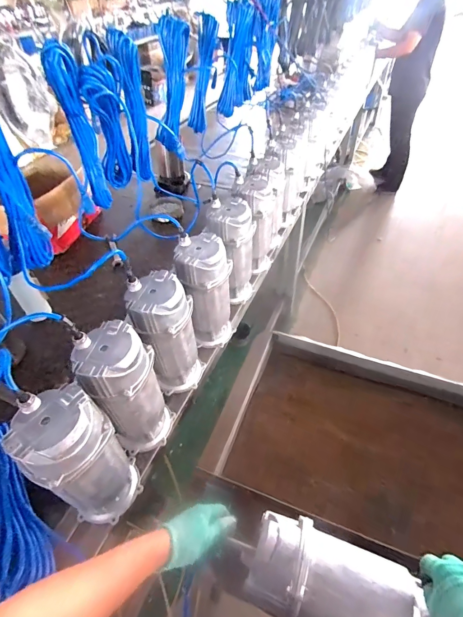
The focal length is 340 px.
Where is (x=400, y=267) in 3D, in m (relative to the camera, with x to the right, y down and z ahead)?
(1.095, -0.268, 2.201)

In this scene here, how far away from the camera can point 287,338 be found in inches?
39.11

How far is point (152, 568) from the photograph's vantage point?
0.477 metres

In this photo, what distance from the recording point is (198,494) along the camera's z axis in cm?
68.4

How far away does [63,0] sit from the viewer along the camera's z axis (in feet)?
2.383

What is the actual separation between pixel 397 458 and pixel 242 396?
0.403m

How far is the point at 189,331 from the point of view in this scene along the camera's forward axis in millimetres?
746

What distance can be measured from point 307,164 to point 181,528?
4.608 ft

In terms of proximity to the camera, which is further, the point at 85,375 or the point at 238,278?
the point at 238,278

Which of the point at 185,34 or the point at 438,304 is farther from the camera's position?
the point at 438,304

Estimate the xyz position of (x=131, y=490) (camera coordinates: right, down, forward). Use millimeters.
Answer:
(-205, 375, 698)

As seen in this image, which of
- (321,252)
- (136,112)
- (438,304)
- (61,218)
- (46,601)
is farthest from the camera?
(321,252)

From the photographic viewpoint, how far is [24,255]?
2.477 ft

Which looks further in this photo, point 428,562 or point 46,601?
point 428,562

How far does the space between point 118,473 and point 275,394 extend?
1.594 ft

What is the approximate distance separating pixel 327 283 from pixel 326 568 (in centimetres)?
205.2

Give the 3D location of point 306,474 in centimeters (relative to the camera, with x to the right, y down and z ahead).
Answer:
(17.6, 39.0, 79.4)

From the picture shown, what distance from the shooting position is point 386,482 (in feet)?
2.671

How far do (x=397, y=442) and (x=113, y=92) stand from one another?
107.5 cm

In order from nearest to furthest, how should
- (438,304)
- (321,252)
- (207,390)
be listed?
(207,390), (438,304), (321,252)

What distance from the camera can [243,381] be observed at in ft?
2.848

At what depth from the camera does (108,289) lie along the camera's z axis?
3.848 ft

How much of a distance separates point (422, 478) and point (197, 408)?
112.3 cm
